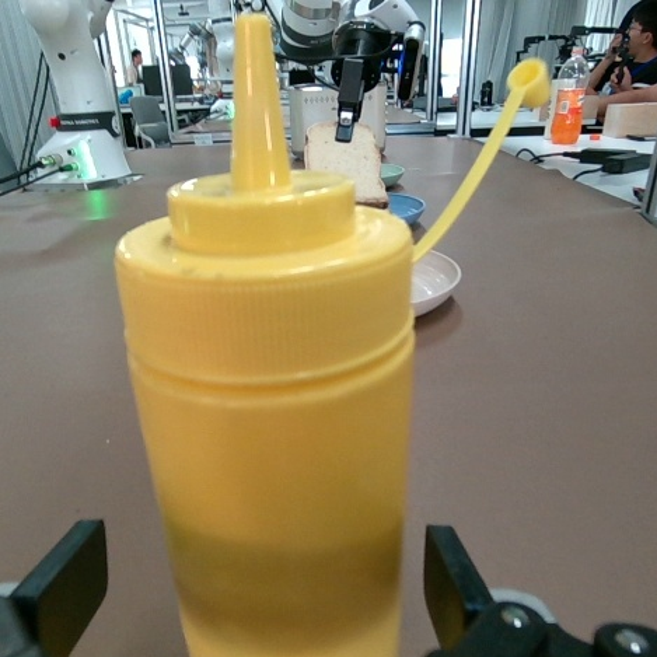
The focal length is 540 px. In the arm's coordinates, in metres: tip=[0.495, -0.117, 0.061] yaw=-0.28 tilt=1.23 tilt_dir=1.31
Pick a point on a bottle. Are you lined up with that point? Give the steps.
Bottle: at (268, 392)
Where the gripper would land if lowered straight down: (270, 535)
Gap right in the picture ≈ 0.007 m
Gap up in the picture ≈ -0.036 m (as if seen from straight overhead; perspective puts the point's pixel above the landing spot)
Picture right, in the arm's axes = (cos(yaw), sin(yaw)) = (cos(-0.28), sin(-0.28)) = (0.961, -0.276)
Picture up, in the arm's axes = (-sin(yaw), cos(yaw)) = (0.276, 0.961)
Move = gap right × picture right + gap up × picture up = 0.007 × (0.961, -0.276) + (-0.036) × (0.276, 0.961) = (-0.003, -0.037) m
Target = tip + move = (0.495, -0.117) + (-0.003, -0.037) = (0.492, -0.154) m
Length of the move = √((-0.003)² + (-0.037)²) = 0.037 m
Lined up (within 0.02 m)? 0.037 ≥ 0.02, so no
